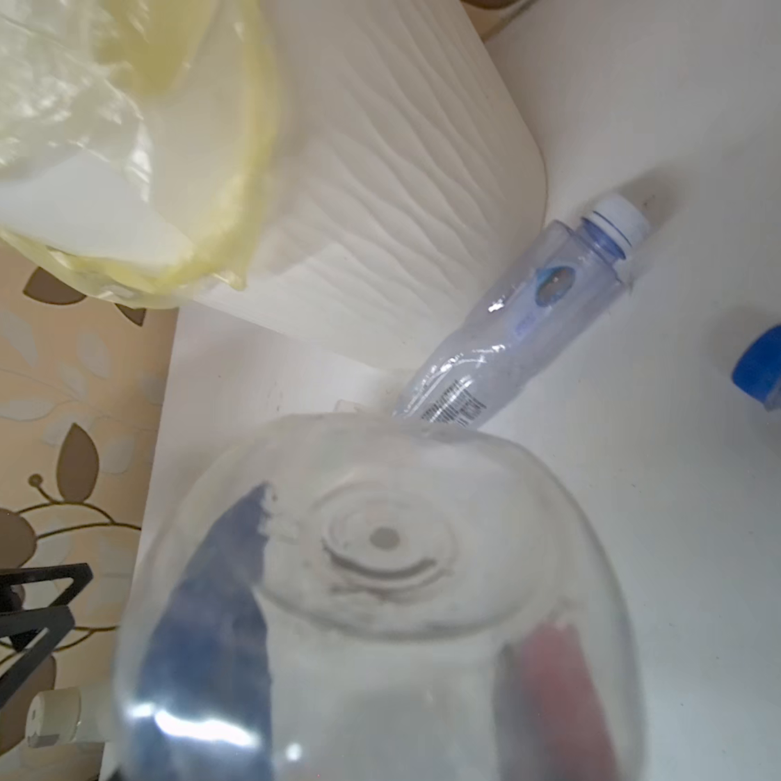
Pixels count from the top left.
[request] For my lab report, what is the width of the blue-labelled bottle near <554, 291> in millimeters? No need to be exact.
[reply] approximately 60 millimeters
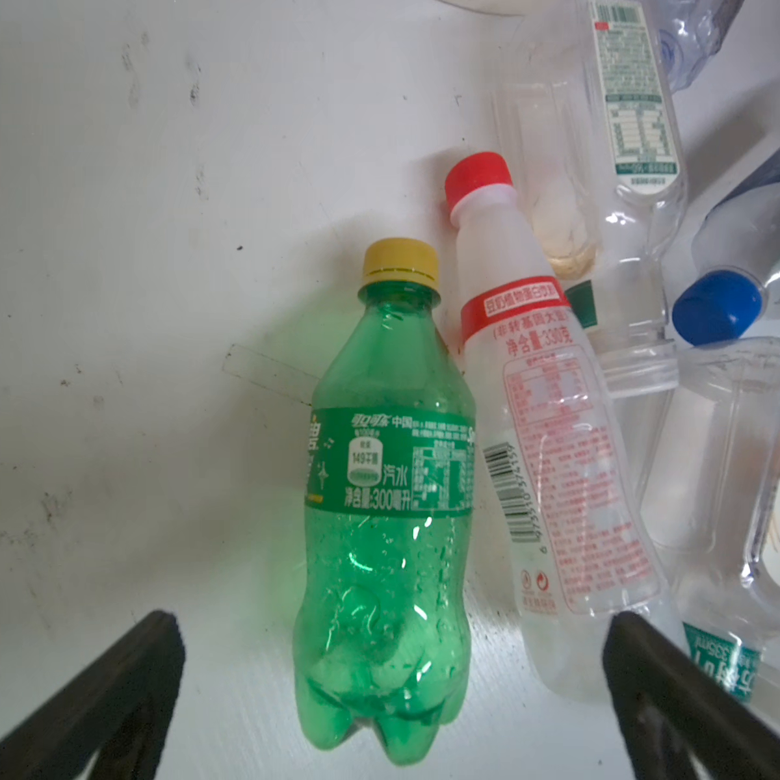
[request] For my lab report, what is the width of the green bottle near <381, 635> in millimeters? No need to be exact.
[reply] approximately 55 millimeters
